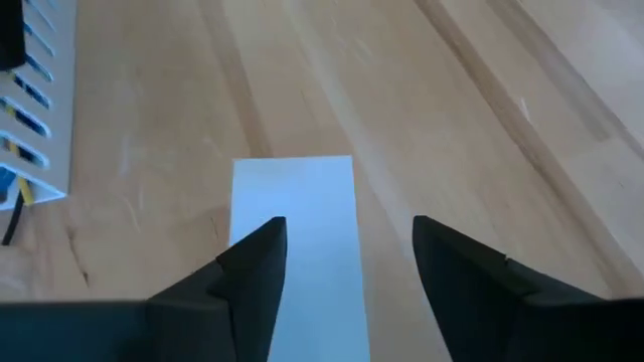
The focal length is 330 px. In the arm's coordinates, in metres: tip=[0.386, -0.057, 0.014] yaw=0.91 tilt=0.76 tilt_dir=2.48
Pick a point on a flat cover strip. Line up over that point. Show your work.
Flat cover strip: pixel (297, 217)
Going straight down, the gripper lands at: (345, 251)
Gap right in the image ≈ -0.020 m
Gap up in the image ≈ 0.013 m
Image right, in the arm's axes = (cos(yaw), sin(yaw)) = (cos(0.91), sin(0.91)) = (0.614, 0.790)
Image up, in the arm's axes = (-sin(yaw), cos(yaw)) = (-0.790, 0.614)
Move = gap right × image right + gap up × image up = -0.020 × (0.614, 0.790) + 0.013 × (-0.790, 0.614) = (-0.023, -0.008) m
Target = tip + move = (0.386, -0.057) + (-0.023, -0.008) = (0.363, -0.065) m
Length of the move = √((-0.023)² + (-0.008)²) = 0.024 m
Lined up already (within 0.02 m)? 0.024 ≥ 0.02, so no
